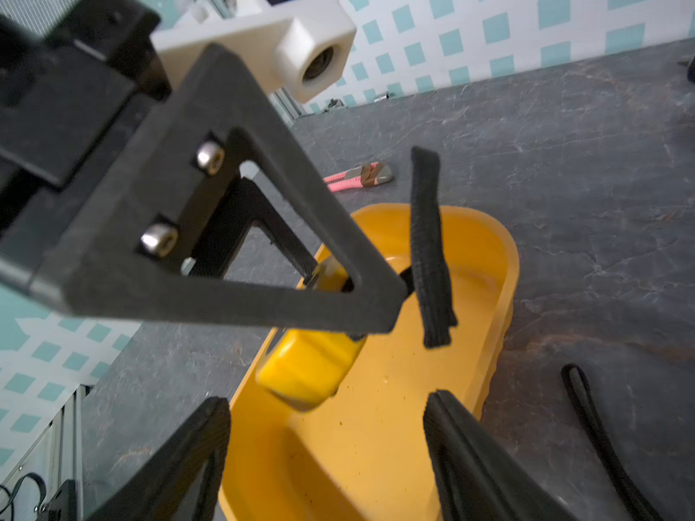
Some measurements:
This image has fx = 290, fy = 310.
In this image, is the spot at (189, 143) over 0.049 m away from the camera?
Yep.
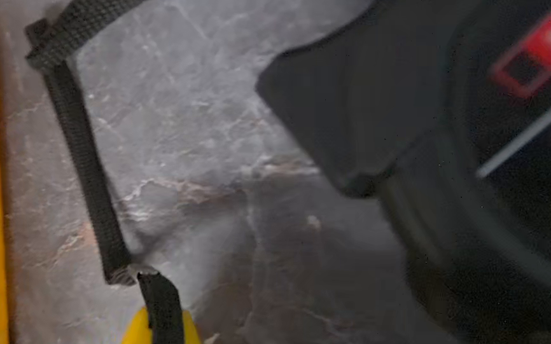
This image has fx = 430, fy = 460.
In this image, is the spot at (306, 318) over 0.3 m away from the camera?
Nope.
